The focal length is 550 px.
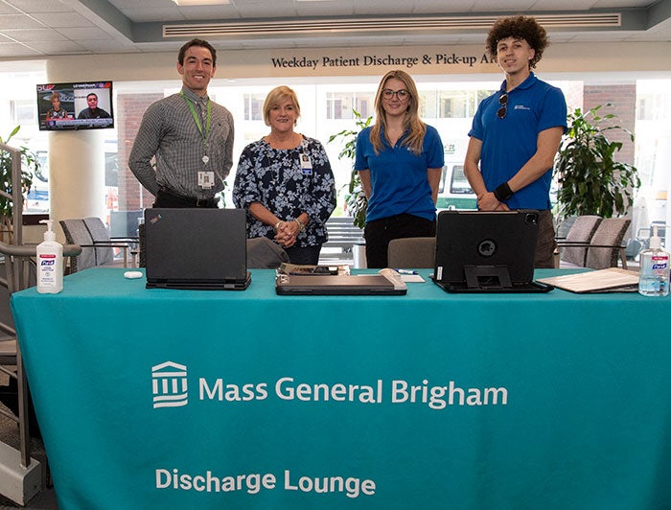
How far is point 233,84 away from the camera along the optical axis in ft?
23.2

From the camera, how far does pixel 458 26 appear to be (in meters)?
5.94

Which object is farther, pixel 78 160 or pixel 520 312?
pixel 78 160

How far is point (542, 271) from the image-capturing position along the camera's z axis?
2.04 m

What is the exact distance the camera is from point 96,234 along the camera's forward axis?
556 cm

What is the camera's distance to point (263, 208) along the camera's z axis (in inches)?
105

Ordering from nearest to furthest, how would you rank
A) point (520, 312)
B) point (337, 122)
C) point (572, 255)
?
1. point (520, 312)
2. point (572, 255)
3. point (337, 122)

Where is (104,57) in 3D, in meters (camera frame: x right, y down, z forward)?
(-2.87, -2.46, 6.81)

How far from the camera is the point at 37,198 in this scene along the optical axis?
8781 millimetres

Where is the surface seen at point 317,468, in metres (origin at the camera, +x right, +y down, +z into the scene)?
(-0.05, 0.61, 1.56)

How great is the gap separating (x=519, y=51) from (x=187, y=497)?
217 cm

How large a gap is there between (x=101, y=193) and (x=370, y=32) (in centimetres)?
405

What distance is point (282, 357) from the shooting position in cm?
153

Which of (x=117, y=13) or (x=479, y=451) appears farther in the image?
(x=117, y=13)

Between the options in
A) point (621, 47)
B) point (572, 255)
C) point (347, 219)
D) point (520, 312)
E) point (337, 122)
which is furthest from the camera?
point (337, 122)

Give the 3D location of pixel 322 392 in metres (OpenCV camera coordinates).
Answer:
(-0.04, 0.39, 1.55)

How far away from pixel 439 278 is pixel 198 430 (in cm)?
84

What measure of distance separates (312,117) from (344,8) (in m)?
2.29

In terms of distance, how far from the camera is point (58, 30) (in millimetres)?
5895

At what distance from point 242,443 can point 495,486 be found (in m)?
0.73

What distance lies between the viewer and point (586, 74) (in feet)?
21.5

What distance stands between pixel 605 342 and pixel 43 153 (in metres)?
9.10

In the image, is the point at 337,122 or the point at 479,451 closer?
the point at 479,451
